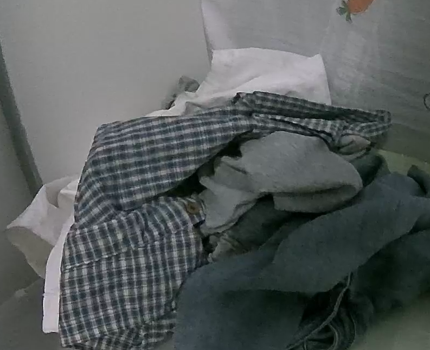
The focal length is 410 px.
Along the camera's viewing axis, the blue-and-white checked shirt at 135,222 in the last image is 34 cm out.
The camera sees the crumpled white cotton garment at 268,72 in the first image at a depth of 58 cm.
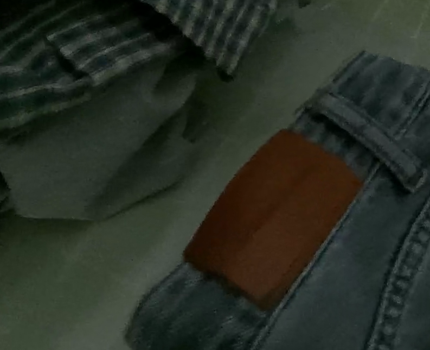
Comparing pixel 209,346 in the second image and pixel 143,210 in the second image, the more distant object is pixel 143,210 in the second image.
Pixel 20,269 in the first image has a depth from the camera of 53 cm.
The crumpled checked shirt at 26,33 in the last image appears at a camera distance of 13 cm.
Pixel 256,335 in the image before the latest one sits 33 cm from the camera.
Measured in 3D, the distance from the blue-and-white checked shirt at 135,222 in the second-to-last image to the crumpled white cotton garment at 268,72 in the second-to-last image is 33 cm.
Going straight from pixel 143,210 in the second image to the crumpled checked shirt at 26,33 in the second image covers 10 cm.
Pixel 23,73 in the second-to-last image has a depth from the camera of 51 cm.
